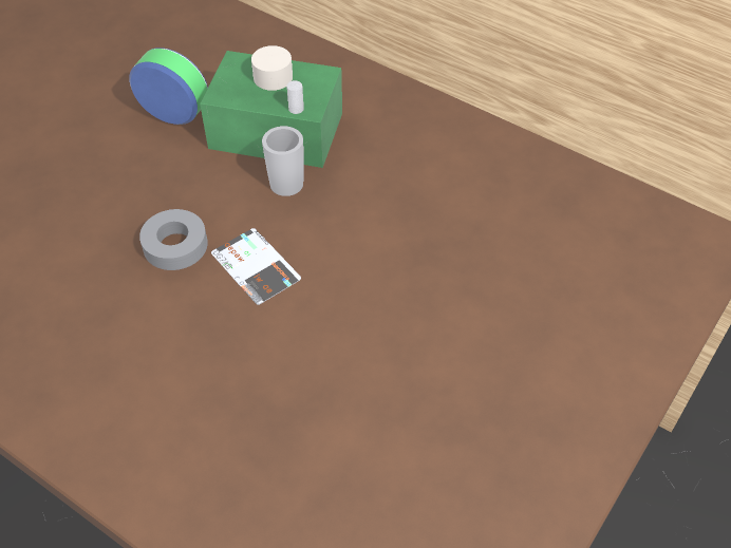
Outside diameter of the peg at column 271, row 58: 4 cm
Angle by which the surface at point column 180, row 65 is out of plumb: 60°
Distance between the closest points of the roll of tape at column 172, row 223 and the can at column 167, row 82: 13 cm
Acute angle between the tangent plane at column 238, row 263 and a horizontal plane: 0°
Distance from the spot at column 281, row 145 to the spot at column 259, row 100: 5 cm
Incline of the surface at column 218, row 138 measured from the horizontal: 90°
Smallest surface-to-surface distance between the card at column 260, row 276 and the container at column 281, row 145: 5 cm
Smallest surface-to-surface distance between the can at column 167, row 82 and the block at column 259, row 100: 1 cm
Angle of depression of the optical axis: 52°
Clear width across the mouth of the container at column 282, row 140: 3 cm
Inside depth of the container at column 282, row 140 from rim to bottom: 6 cm
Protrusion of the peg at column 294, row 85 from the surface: 3 cm
